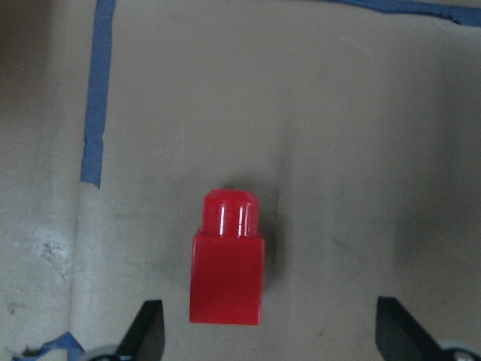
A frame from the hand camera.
- breadth of the red block: 3.1 centimetres.
- the red block long side: 5.9 centimetres.
- camera range to the red block: 15.2 centimetres.
